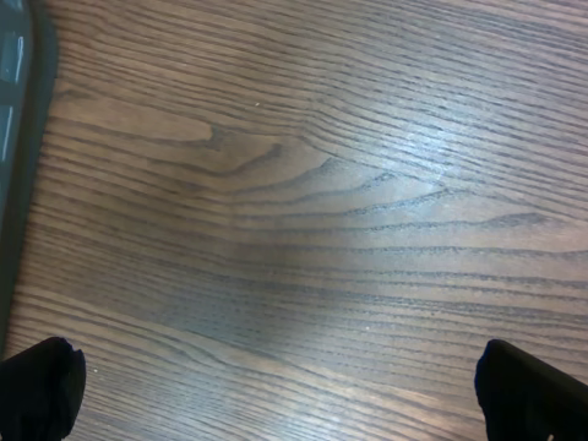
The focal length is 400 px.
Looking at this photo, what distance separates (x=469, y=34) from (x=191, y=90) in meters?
0.15

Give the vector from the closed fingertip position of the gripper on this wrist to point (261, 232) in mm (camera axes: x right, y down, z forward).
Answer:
(-11, -27, 134)

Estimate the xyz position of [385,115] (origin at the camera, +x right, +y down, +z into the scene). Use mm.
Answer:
(49, -57, 219)

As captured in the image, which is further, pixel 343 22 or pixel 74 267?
pixel 74 267

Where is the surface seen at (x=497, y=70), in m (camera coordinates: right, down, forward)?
(0.106, -0.079, 0.215)

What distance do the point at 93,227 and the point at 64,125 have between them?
0.202 ft

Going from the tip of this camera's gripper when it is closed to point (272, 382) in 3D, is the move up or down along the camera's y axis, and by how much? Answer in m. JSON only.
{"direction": "down", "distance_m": 0.065}

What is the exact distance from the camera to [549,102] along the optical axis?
0.710 feet

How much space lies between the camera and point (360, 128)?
22.0 cm

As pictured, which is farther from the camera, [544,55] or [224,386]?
[224,386]

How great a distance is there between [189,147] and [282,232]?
7.2 cm

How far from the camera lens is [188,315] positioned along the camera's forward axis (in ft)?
0.78

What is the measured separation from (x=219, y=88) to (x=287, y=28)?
0.05 meters

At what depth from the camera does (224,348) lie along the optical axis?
23.9 cm

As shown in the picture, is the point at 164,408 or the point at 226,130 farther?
the point at 164,408

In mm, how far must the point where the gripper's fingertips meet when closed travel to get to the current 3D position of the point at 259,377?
159

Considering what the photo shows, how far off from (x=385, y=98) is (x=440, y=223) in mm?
75

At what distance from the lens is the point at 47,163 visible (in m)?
0.23

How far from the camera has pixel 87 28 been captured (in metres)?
0.21

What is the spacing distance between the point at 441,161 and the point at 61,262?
23.0 cm

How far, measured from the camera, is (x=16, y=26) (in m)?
0.19

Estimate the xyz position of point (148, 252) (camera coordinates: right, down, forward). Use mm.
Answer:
(-87, 19, 232)

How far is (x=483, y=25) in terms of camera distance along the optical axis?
0.21m

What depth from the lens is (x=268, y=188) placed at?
225 millimetres

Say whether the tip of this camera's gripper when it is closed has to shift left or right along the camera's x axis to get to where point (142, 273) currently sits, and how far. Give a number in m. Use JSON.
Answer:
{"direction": "left", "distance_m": 0.084}
